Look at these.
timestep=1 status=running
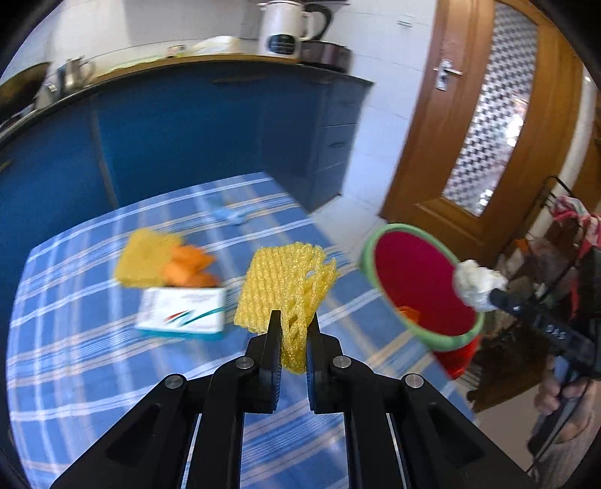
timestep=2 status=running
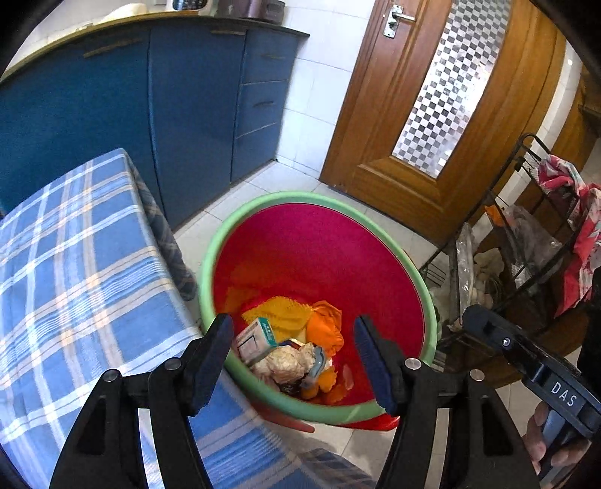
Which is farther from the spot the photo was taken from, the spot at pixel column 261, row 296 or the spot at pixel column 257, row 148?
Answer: spot at pixel column 257, row 148
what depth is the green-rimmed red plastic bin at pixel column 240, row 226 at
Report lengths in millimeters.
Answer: 232
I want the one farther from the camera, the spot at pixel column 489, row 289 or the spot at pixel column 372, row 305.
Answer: spot at pixel column 489, row 289
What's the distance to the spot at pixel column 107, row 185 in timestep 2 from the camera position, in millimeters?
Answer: 209
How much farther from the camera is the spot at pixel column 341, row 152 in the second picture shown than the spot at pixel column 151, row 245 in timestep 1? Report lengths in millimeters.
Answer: 795
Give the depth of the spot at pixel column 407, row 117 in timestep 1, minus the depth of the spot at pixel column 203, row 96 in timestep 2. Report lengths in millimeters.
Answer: 390
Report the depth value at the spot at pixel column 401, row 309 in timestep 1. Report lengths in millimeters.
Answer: 509
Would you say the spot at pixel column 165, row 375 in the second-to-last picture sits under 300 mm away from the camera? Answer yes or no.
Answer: yes
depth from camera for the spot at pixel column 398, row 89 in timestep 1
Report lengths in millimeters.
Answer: 887
